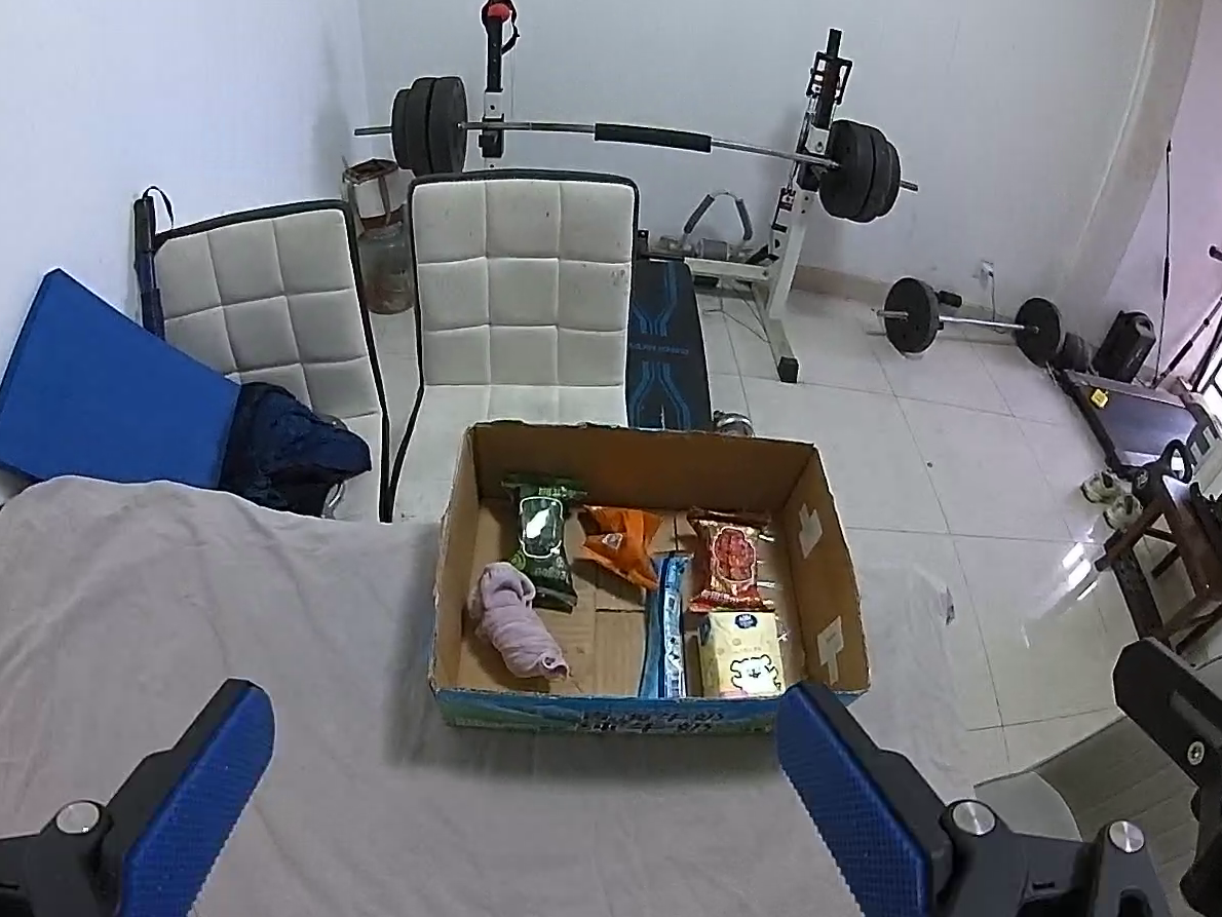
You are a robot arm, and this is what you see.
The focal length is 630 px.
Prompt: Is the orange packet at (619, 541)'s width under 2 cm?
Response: Nope.

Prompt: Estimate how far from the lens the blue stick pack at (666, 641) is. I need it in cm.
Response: 50 cm.

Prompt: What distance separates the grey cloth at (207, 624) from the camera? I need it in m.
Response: 0.52 m.

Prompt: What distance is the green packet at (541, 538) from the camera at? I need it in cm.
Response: 54 cm.

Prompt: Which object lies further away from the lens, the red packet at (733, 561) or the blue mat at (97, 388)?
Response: The blue mat.

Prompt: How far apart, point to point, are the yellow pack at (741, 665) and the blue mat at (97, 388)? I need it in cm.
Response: 83 cm.

